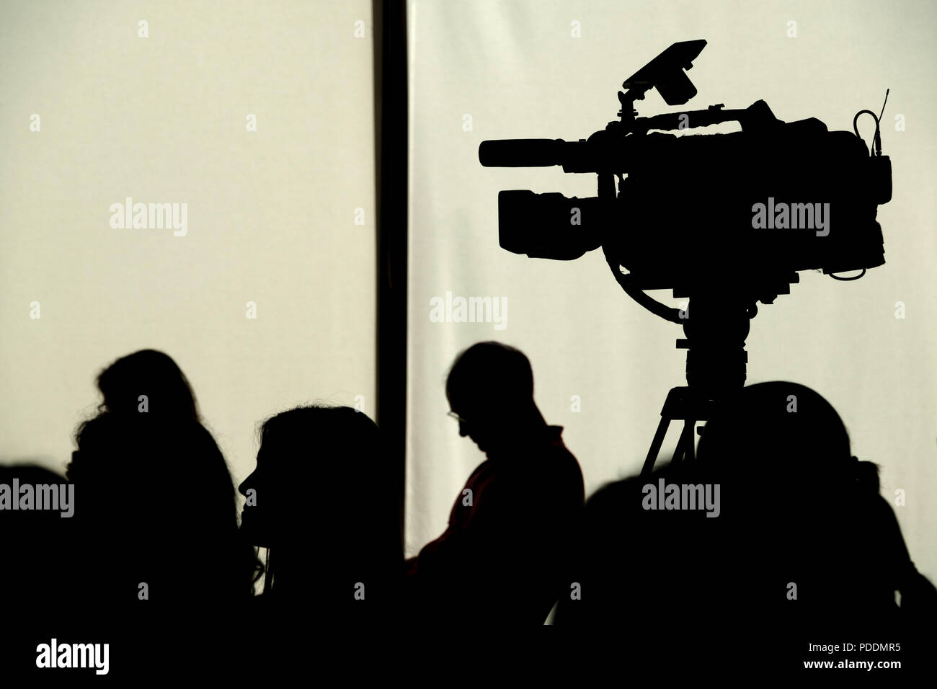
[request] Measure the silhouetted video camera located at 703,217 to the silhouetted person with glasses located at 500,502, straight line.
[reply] About 2.2 feet.
